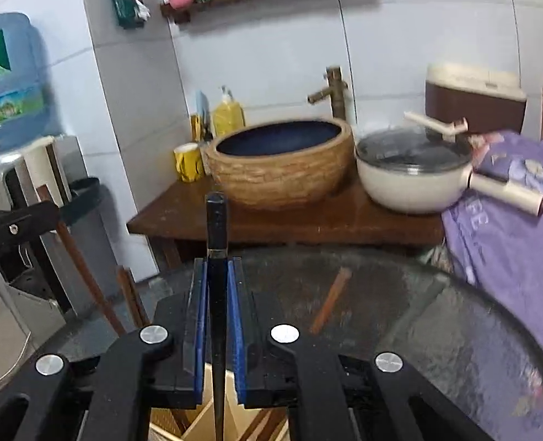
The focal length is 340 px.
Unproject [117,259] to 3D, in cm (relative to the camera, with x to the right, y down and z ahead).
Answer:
(-51.5, 14.4, 106.1)

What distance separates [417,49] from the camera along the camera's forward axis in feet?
2.864

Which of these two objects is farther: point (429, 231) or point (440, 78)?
point (440, 78)

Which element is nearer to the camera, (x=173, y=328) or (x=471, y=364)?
(x=173, y=328)

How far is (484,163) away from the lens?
24.33 inches

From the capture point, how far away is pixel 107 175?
890mm

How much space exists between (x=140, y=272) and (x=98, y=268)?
140 mm

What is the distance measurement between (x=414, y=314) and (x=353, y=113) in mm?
737

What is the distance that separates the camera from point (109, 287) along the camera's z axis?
1.034 meters

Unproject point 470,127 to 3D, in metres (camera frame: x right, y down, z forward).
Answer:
(0.501, -0.208, 0.712)

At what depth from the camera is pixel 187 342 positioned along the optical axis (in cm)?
7.6

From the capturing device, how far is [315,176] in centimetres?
74.3

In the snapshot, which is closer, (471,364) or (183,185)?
(471,364)

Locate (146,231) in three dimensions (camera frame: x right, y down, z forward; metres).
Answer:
(-0.331, 0.034, 0.862)

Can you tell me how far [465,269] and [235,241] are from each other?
0.514 meters

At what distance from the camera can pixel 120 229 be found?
983 mm

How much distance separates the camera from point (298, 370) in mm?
69

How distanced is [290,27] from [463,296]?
885 millimetres

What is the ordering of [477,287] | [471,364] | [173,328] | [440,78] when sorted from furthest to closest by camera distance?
1. [440,78]
2. [477,287]
3. [471,364]
4. [173,328]

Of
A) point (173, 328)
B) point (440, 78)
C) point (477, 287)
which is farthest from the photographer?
point (440, 78)

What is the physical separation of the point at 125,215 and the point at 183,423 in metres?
0.791

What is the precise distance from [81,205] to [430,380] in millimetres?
849

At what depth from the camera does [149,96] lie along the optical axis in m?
0.946
